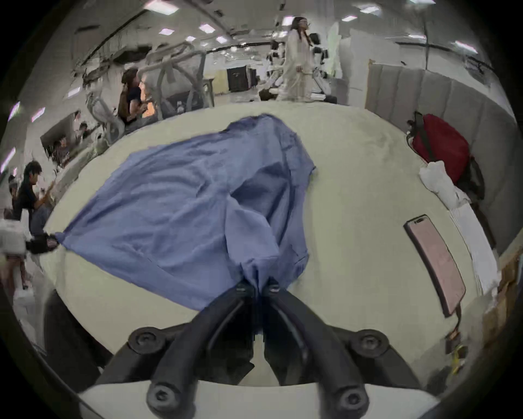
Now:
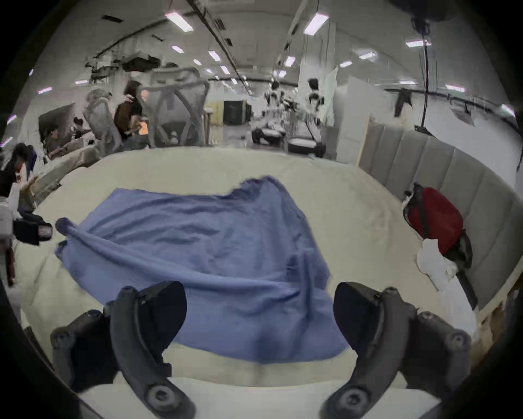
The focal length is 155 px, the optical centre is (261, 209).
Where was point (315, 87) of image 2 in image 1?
[317, 42]
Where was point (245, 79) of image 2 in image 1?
[244, 45]
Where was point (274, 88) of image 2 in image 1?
[275, 49]
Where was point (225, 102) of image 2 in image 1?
[228, 71]
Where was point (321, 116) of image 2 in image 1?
[327, 69]
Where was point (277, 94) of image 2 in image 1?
[280, 53]
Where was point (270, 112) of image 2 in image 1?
[275, 71]
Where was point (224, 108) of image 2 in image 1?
[227, 76]
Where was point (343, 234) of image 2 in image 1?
[335, 147]
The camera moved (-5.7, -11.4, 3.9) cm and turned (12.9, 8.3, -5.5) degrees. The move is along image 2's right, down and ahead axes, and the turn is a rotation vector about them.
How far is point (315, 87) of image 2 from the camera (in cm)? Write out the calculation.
In image 1: (317, 42)
Lens distortion: too large to triangulate
Estimated depth ~ 207.0 cm
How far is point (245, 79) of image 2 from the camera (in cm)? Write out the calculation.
In image 1: (244, 45)
Lens distortion: too large to triangulate
Estimated depth ~ 492.4 cm
